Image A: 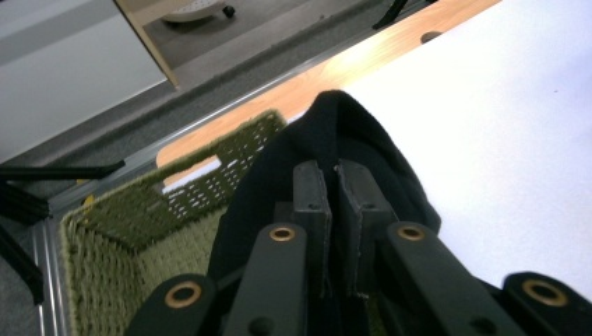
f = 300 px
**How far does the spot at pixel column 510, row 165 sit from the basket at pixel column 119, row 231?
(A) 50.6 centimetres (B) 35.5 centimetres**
A

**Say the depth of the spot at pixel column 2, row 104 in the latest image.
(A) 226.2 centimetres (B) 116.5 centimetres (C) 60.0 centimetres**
B

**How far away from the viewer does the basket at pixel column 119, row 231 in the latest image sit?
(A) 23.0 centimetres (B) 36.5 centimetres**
B

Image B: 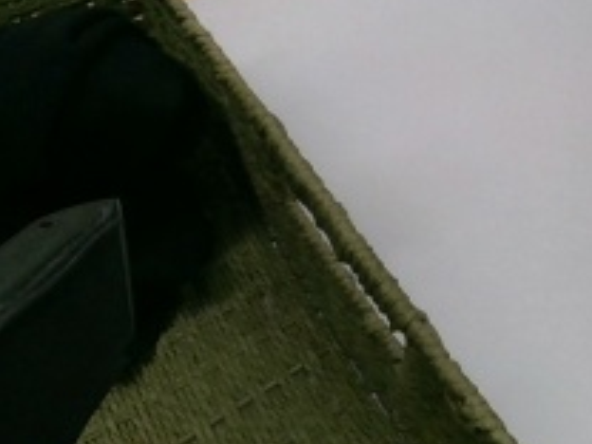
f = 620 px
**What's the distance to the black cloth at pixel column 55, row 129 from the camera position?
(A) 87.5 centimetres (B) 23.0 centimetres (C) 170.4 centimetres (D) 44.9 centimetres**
B

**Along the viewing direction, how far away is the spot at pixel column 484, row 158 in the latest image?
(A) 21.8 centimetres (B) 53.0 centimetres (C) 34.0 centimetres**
C

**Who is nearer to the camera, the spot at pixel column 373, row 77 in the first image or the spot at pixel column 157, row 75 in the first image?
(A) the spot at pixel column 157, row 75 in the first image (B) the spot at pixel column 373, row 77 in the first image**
B

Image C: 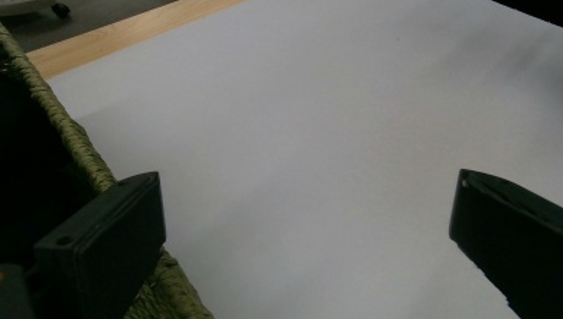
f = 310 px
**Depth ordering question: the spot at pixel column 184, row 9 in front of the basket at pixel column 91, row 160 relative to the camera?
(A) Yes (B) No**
B

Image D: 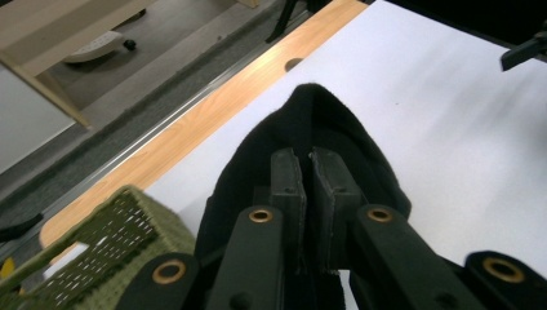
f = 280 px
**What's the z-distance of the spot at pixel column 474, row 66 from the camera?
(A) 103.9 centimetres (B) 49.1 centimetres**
B

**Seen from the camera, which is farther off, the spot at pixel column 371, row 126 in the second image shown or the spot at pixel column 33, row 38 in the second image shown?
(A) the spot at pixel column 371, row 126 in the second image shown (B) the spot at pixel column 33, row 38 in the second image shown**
A

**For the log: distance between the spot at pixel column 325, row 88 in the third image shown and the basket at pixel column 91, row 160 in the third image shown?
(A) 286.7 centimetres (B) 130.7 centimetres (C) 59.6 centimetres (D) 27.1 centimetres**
D

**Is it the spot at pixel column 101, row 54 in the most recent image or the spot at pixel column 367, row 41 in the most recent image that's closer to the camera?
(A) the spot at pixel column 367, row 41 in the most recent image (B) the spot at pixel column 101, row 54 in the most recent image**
A

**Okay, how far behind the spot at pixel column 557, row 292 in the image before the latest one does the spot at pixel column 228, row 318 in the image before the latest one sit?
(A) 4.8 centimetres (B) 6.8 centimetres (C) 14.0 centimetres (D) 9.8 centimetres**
C

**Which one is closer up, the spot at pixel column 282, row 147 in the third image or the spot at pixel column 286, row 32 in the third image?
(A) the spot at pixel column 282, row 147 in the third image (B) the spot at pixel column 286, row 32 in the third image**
A

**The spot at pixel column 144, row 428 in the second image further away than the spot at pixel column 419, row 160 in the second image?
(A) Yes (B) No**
B

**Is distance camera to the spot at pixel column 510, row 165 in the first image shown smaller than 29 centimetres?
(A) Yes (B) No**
B

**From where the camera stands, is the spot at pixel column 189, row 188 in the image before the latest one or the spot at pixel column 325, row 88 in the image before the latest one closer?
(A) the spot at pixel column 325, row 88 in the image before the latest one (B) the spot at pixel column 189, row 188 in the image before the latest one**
B

